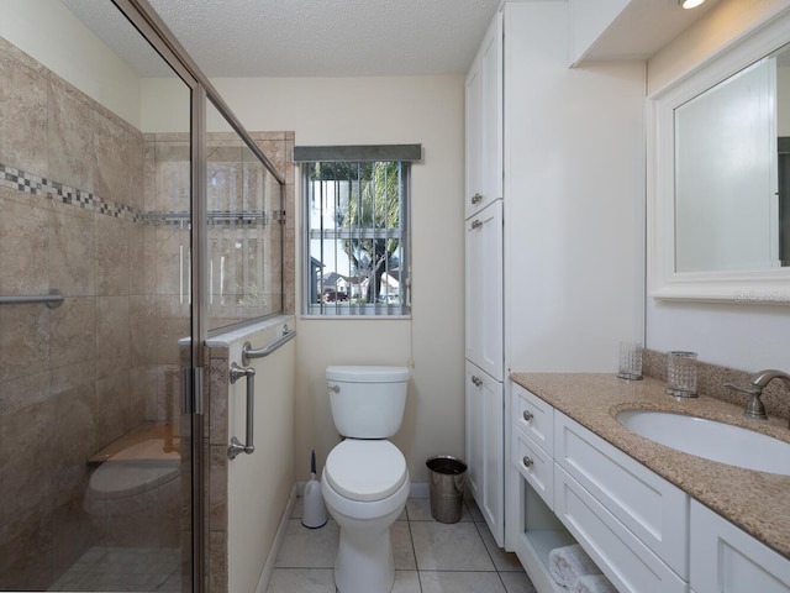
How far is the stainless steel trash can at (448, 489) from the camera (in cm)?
186.1
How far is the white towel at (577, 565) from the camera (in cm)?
106.9
